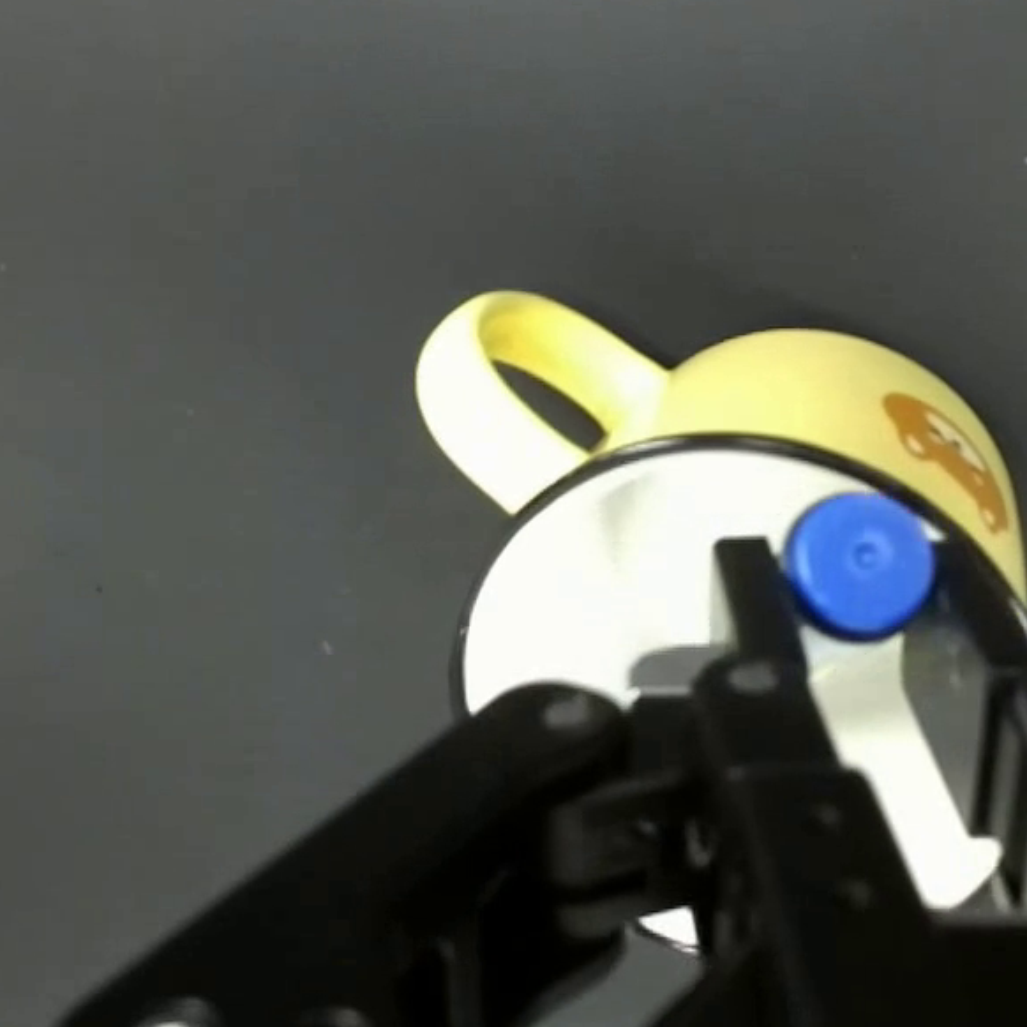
Please work out how wide the blue marker is. Answer in centimetres. Answer: ~1.9 cm
If I'm looking through this camera, how far away is the blue marker, in centimetres? Answer: ~16.1 cm
what is distance between the blue marker at pixel column 863, row 567 and the yellow mug at pixel column 796, row 387
Answer in centimetres. Answer: ~6.4 cm
